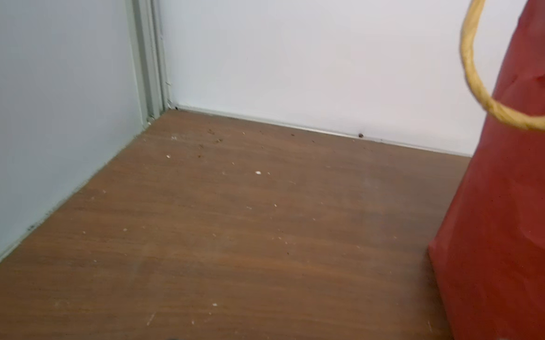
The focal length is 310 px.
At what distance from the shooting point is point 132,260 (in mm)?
273

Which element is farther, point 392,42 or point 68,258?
point 392,42

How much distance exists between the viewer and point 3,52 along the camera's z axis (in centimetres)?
29.9

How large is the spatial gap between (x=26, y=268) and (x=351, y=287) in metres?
0.24

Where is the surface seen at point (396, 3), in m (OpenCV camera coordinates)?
(0.183, -0.231, 0.427)

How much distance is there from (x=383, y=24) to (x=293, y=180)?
27.1cm

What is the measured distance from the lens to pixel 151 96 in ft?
1.56

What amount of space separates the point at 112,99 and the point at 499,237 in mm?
426

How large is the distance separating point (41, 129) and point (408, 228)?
1.202 ft

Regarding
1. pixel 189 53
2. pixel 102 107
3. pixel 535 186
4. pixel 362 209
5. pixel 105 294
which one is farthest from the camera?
pixel 189 53

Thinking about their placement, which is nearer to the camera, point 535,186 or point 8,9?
point 535,186

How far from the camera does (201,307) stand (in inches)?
9.46

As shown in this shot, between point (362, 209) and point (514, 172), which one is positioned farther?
point (362, 209)

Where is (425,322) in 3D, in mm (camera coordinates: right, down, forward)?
(117, 110, 226)

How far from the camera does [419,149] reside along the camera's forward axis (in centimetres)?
43.0

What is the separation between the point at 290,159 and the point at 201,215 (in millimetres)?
132

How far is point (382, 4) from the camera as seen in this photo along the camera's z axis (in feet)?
1.41

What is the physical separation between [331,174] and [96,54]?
29.3 centimetres

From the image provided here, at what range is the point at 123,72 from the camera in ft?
1.41

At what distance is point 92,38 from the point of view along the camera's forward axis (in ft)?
1.26

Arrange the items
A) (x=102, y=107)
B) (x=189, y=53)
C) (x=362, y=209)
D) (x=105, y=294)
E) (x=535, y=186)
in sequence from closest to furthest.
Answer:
1. (x=535, y=186)
2. (x=105, y=294)
3. (x=362, y=209)
4. (x=102, y=107)
5. (x=189, y=53)

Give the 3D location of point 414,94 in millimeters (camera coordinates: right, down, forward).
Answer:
(235, -117, 479)

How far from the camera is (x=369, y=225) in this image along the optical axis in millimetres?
309
